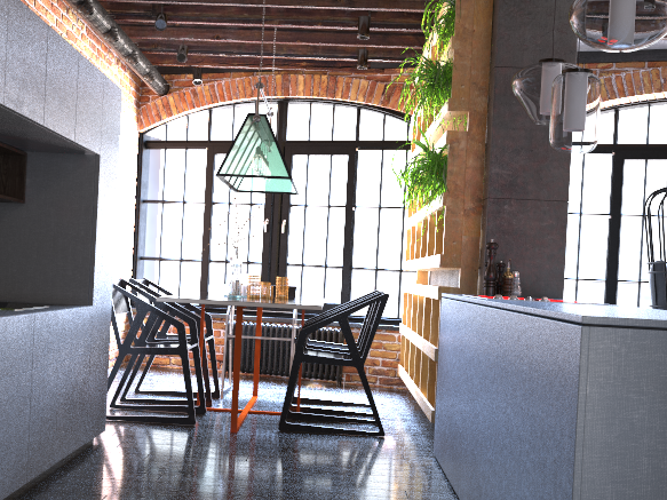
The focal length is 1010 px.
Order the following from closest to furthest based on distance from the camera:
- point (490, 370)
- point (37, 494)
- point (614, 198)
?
1. point (490, 370)
2. point (37, 494)
3. point (614, 198)

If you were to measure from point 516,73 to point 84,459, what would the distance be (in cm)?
268

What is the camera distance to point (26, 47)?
359 cm

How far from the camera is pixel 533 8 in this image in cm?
530

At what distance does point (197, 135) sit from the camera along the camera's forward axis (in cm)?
4546

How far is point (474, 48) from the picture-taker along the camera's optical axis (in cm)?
545

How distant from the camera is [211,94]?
8.96 m

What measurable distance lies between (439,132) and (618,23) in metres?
2.70

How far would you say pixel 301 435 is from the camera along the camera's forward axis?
5653mm

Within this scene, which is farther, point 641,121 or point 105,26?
point 641,121

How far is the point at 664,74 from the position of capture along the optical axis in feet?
25.7

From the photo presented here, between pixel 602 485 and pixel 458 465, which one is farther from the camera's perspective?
pixel 458 465

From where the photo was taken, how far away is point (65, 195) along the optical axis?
4774mm

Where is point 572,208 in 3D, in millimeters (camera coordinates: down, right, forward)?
(-1771, 10358, 45040)

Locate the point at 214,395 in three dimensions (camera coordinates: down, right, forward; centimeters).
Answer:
(102, -83, 704)

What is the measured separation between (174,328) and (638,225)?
3815cm

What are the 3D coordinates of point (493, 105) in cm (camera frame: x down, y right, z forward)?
(-74, 82, 529)

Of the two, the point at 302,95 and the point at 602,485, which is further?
the point at 302,95

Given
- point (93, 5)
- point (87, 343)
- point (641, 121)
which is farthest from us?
point (641, 121)

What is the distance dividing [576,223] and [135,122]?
125 ft

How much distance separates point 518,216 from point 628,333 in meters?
3.00

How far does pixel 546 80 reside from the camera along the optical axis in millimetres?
4695

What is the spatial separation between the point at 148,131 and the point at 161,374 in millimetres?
2303
